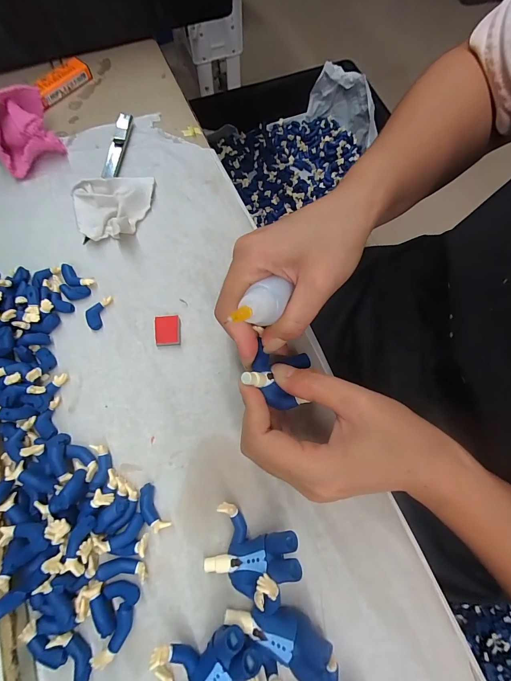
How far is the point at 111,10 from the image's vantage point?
12.29 inches

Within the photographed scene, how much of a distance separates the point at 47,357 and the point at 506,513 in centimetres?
30.5

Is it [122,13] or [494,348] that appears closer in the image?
[494,348]

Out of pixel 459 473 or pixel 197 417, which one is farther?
pixel 197 417

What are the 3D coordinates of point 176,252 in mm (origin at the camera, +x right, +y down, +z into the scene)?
(-67, -74, 262)

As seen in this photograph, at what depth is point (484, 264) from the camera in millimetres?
194

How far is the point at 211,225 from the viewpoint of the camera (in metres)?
0.27

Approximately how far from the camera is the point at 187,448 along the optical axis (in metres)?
0.21

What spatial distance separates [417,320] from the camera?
276 millimetres

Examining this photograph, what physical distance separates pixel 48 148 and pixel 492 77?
1.169ft

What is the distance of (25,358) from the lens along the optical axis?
0.22 meters

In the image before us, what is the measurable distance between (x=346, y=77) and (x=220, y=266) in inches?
21.85

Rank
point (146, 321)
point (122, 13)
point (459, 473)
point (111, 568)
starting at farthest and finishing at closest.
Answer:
point (122, 13), point (146, 321), point (111, 568), point (459, 473)

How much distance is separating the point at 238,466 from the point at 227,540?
4.4 cm

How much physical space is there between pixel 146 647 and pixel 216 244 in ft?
0.90

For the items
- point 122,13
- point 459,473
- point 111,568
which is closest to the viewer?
point 459,473

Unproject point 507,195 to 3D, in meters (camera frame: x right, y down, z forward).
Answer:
(0.163, -0.094, 0.203)

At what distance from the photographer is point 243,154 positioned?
0.59 meters

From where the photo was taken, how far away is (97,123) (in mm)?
309

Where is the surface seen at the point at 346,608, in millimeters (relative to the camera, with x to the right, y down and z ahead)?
(54, 158, 181)

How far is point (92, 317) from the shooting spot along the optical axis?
23.4 cm

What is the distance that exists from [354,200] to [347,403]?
0.370 ft

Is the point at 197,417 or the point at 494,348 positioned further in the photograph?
the point at 197,417
